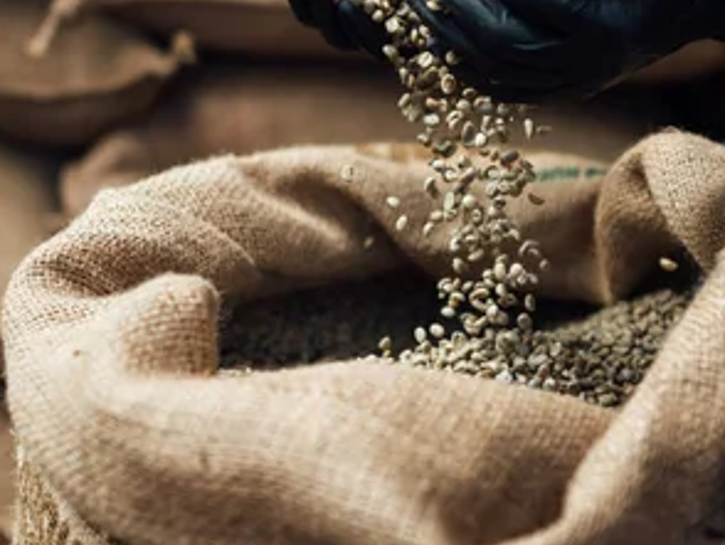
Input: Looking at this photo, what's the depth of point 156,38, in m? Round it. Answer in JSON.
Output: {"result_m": 1.86}
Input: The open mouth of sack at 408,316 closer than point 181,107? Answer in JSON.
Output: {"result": true}
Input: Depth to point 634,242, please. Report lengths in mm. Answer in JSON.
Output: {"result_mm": 1345}
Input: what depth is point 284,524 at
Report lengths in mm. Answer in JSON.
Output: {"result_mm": 1069}
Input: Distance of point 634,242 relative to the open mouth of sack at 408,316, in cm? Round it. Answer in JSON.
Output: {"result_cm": 16}
